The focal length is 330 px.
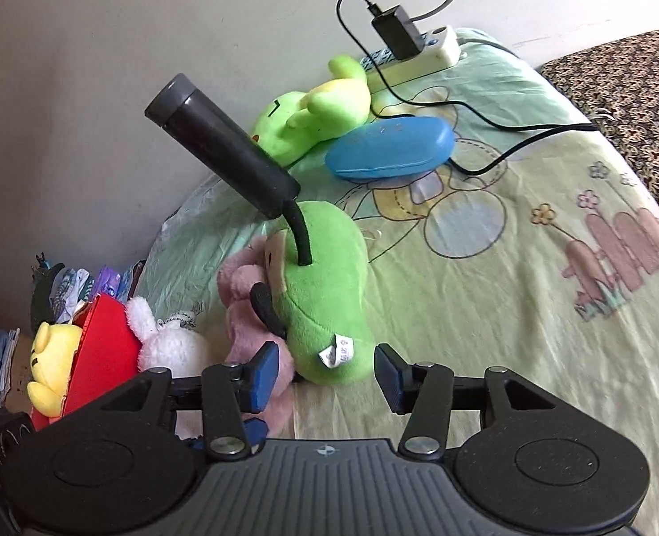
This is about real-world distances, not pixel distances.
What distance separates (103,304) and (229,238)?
20.0 cm

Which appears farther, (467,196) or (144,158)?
(144,158)

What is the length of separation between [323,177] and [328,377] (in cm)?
24.9

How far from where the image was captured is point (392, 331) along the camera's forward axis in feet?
0.708

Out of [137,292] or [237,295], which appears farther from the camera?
[137,292]

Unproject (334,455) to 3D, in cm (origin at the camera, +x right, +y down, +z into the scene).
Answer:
(0.1, 3.5, 5.5)

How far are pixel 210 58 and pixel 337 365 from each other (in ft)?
1.750

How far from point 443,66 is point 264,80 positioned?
0.304m

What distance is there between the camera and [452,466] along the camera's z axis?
5.2 centimetres

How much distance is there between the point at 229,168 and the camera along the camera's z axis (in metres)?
0.340

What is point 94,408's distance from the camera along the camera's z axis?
5.7 cm

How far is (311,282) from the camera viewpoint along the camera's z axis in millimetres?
192

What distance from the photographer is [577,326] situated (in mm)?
141

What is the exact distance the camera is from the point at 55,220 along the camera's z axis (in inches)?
28.91

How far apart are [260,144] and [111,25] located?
404mm

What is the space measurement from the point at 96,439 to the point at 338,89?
0.372 meters

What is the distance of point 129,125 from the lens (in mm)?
541

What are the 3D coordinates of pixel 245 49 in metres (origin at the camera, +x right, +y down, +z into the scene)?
(-0.138, -0.358, 0.449)

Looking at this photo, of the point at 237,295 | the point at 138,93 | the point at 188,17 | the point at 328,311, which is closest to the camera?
the point at 328,311

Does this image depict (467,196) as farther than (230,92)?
No

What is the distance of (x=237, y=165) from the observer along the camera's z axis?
339mm

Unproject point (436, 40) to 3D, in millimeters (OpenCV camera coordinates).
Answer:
(136, -287, 334)

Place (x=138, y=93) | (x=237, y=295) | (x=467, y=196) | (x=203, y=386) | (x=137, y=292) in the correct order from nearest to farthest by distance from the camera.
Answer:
(x=203, y=386)
(x=237, y=295)
(x=467, y=196)
(x=138, y=93)
(x=137, y=292)
